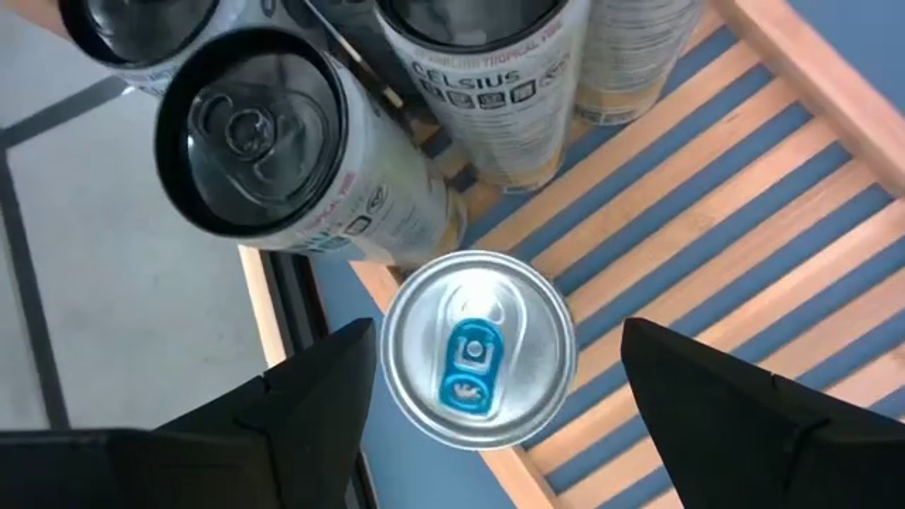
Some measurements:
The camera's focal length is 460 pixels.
- Which way should the slim can at (293, 174) slide to get farther from the centre of the photo, right or left?
A: right B: left
- B
- With the origin at the slim can at (293, 174) and x increasing to the left in the image, is the blue-topped can at (478, 351)'s x coordinate positive or negative?
A: negative B: positive
- A
